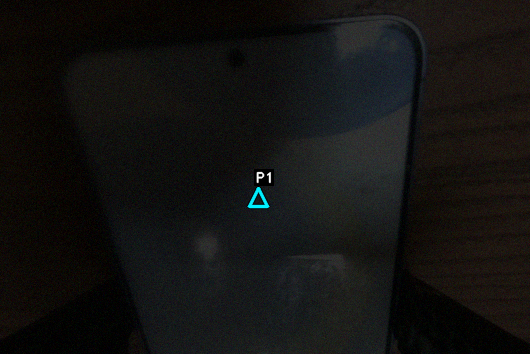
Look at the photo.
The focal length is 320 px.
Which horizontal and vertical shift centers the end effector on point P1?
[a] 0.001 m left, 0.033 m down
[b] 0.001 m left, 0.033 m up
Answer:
b
